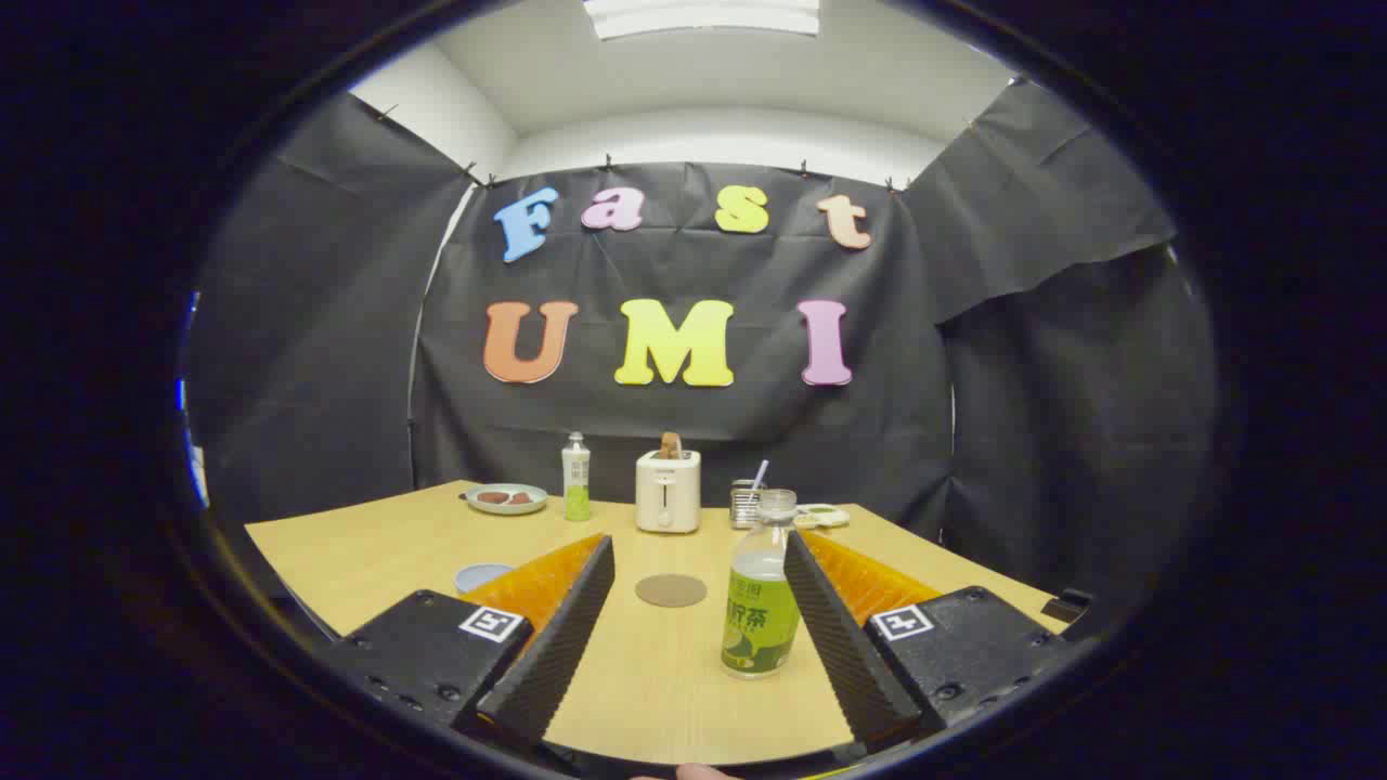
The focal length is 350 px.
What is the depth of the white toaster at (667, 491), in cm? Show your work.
Physical span ≈ 12.7 cm
Edge pixels: (635, 491), (700, 491)
Span in the image = 700 - 635 = 65 px
Depth = focal length × physical span / span in the image = 350 × 12.7 / 65 = 68.4 cm
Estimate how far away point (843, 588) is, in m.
0.091
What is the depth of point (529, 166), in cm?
108.8
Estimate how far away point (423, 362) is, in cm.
93.2
